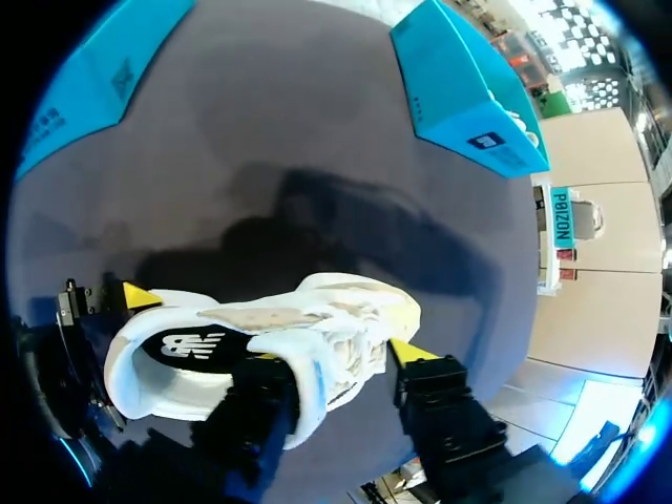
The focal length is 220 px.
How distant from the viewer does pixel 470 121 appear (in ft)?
0.741

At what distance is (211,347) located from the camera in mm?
142

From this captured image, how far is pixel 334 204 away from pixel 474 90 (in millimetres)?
231

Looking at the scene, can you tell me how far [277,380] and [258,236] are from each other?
153 millimetres

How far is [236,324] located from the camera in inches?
4.22

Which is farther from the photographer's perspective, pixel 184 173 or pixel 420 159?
pixel 420 159

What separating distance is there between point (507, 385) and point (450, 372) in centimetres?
231.9

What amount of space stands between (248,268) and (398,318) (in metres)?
0.146

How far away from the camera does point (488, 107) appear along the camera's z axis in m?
0.184

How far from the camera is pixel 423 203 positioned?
0.975ft

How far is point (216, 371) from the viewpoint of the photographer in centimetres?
14.7

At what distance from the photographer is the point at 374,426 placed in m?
0.270

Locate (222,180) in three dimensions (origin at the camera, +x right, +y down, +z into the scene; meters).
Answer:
(-0.124, -0.075, 0.178)

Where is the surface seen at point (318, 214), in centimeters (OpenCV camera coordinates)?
(-3.4, -4.5, 22.6)

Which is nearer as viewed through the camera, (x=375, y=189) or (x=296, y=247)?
(x=296, y=247)

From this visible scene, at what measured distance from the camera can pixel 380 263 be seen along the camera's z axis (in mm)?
263

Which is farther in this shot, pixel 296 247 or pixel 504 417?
pixel 504 417

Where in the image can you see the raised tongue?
(315,366)

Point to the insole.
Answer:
(193, 344)
